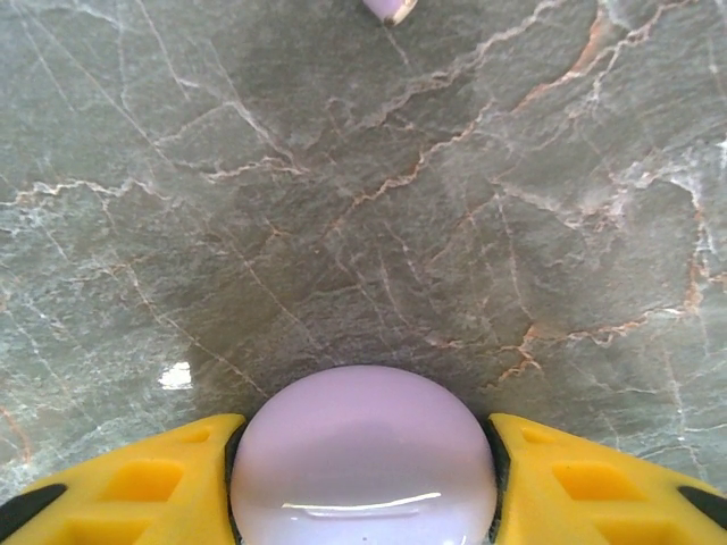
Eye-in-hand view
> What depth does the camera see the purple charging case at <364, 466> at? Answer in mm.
70 millimetres
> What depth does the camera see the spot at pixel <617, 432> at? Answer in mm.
93 millimetres
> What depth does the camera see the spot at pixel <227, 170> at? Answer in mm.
71 millimetres
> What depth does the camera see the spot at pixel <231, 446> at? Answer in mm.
77 millimetres
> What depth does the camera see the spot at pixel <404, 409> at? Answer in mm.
74 millimetres
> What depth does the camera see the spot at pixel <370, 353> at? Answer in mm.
85 millimetres
